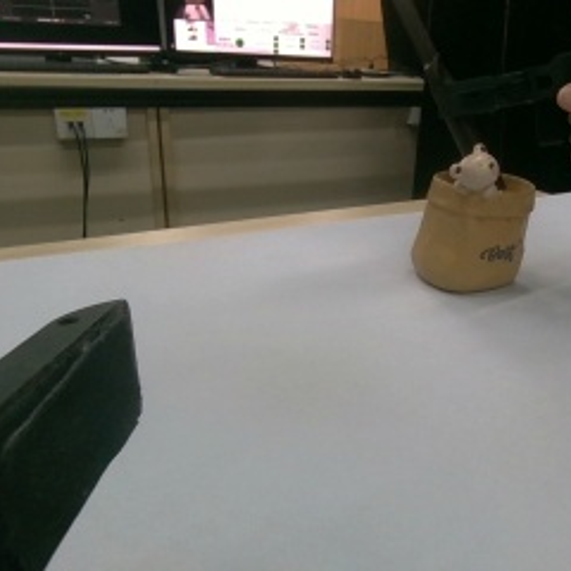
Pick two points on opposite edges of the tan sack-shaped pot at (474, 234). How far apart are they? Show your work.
Physical span ≈ 7.8 cm
Edges: (422, 221), (525, 242)
Apparent span = √((525 − 422)² + (242 − 221)²) = 105 px
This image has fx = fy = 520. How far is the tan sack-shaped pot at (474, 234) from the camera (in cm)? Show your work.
Distance from the camera = focal length × physical span ÷ apparent span = 520 × 7.8 ÷ 105 = 38.6 cm
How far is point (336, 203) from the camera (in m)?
1.808
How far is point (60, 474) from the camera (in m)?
0.068
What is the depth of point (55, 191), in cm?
136.7
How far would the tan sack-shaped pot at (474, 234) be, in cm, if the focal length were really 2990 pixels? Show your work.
Distance from the camera = focal length × physical span ÷ apparent span = 2990 × 7.8 ÷ 105 = 222.1 cm
